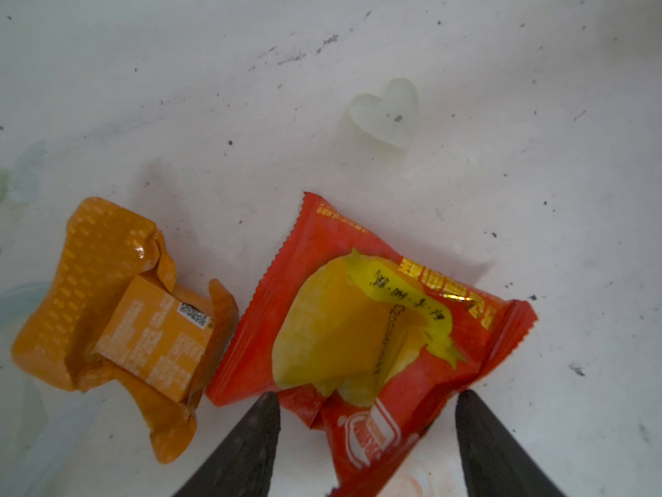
With x increasing toward the image's left edge, which of the red-yellow packet seen at (321,352) or the orange biscuit packet seen at (114,259) has the larger x?
Answer: the orange biscuit packet
Reading the photo row by row from the bottom, which of the orange biscuit packet seen at (114,259) or the red-yellow packet seen at (321,352) would you reach first?
Answer: the red-yellow packet
To drag a cursor across this photo from the orange biscuit packet seen at (114,259) to the red-yellow packet seen at (321,352), which way would you move the mouse, left or right?
Answer: right
